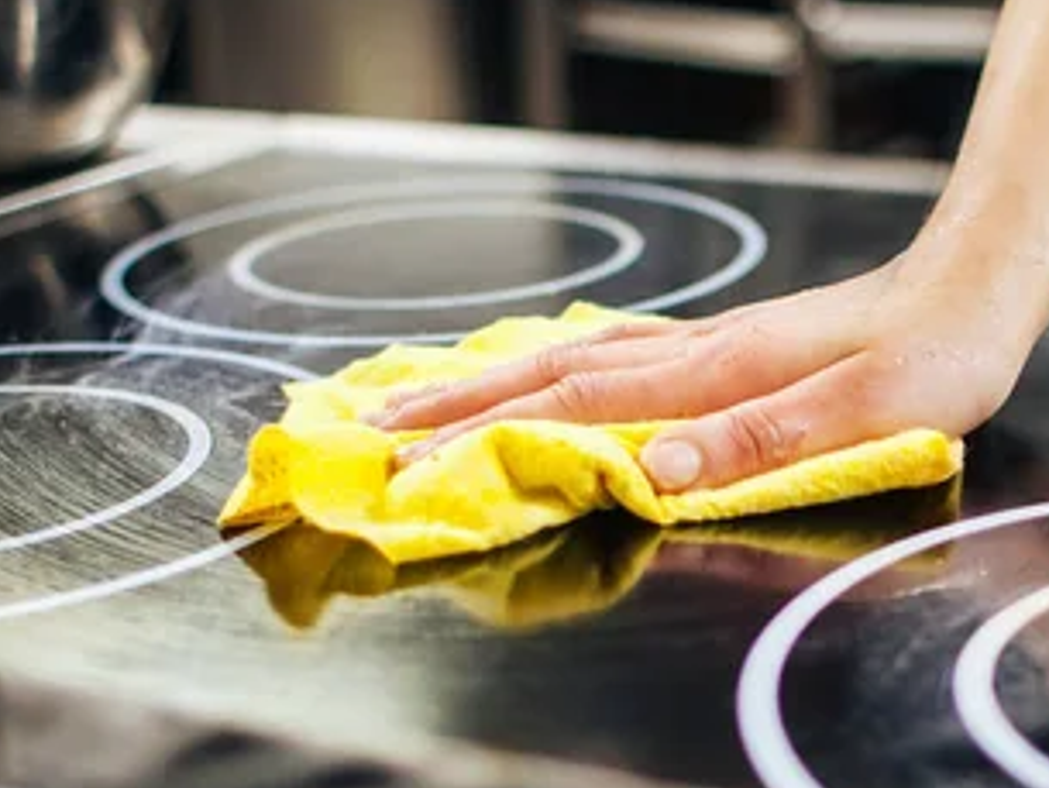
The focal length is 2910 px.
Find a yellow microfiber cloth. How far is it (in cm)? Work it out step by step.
Position in the image: (510, 462)
Edge pixels: (249, 455), (957, 469)
Size in the image = sqrt((957 - 249)^2 + (469 - 455)^2) = 708 px
True size ≈ 19.1 cm
Distance = focal length * true size / size in the image = 2910 * 19.1 / 708 = 78.5 cm
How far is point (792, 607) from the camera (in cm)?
73.4
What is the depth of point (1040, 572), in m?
0.75
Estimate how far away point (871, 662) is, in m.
0.70
